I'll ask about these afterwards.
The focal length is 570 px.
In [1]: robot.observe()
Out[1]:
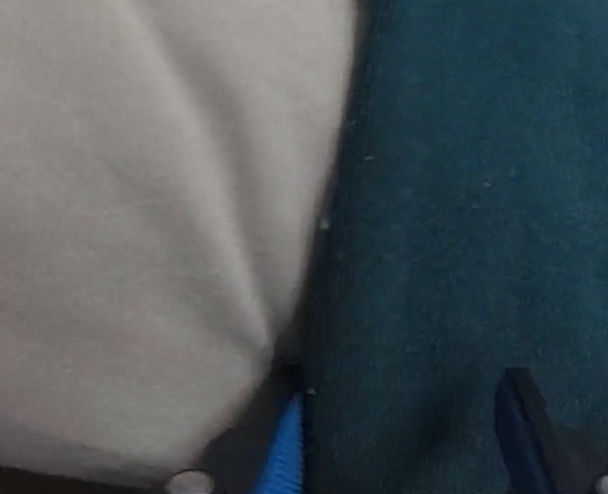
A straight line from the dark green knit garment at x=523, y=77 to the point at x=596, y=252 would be 0.059m long.
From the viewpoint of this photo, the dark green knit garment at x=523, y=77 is 0.149m away.
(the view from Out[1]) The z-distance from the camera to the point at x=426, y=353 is 0.114m.
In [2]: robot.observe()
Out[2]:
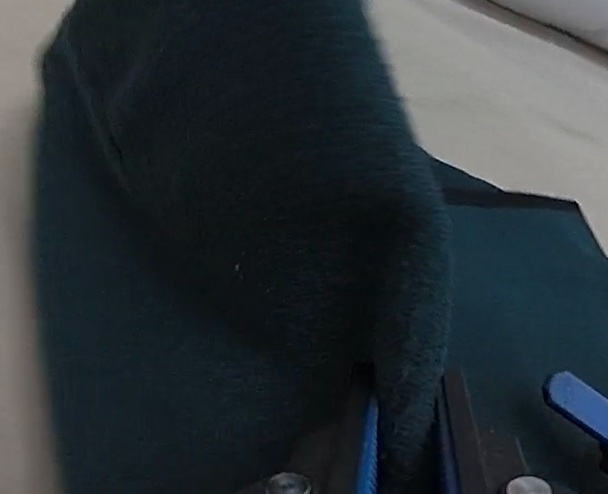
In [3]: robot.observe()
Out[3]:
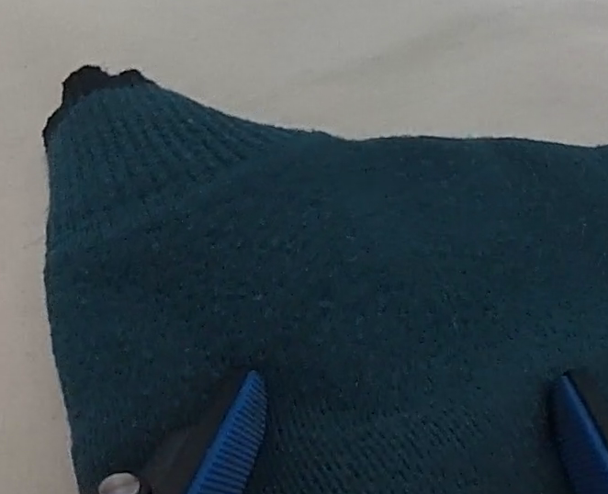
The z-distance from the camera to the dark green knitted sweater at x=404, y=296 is 0.129m.
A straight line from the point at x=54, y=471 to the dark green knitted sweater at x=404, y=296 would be 0.086m long.
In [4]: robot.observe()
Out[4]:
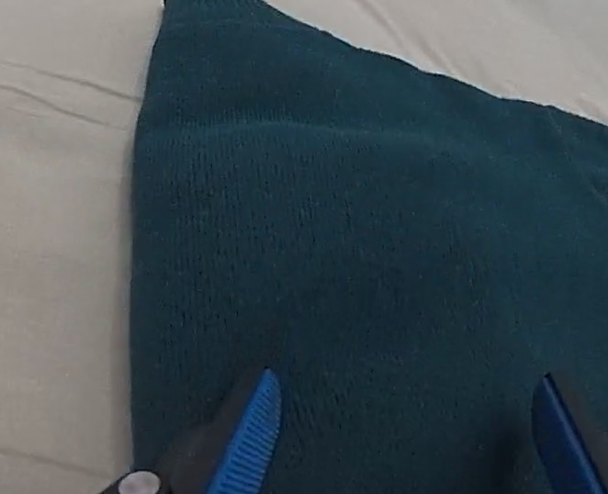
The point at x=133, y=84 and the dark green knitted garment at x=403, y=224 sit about 0.111m from each other.
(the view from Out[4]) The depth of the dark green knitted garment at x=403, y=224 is 0.165m.
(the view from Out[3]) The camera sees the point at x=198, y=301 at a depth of 0.128m.
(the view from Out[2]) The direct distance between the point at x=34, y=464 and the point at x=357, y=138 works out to 0.135m.
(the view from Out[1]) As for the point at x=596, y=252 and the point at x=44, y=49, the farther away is the point at x=596, y=252.
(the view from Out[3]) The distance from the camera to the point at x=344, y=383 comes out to 0.122m.
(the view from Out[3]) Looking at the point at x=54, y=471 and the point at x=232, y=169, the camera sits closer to the point at x=54, y=471.
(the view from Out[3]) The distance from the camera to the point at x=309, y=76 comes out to 0.157m.
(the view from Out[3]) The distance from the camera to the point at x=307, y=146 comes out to 0.146m.
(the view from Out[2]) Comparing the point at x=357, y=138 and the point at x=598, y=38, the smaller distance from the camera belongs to the point at x=357, y=138.
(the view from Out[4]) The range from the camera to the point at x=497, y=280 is 0.164m.
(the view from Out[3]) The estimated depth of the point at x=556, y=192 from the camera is 0.138m.
